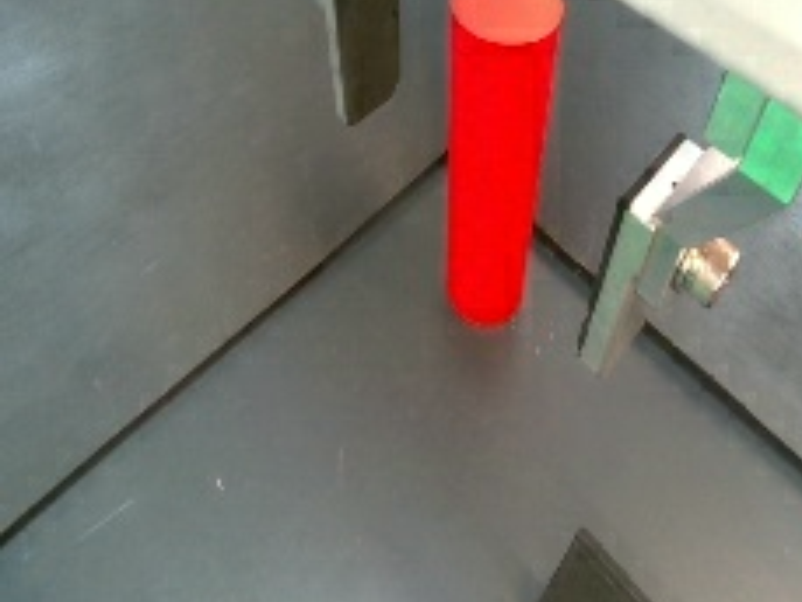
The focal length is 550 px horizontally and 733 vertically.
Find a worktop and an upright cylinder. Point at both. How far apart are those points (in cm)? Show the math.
Worktop: at (246, 526), depth ≈ 28.6 cm
Upright cylinder: at (499, 148), depth ≈ 25.8 cm
Difference across the image ≈ 19.2 cm
Depth difference = 28.6 − 25.8 = 2.8 cm
Distance = √(difference across the image² + depth difference²) = √(19.2² + 2.8²) = 19.4 cm
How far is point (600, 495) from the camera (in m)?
0.295
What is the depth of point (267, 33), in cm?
33.6
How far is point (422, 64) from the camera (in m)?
0.395
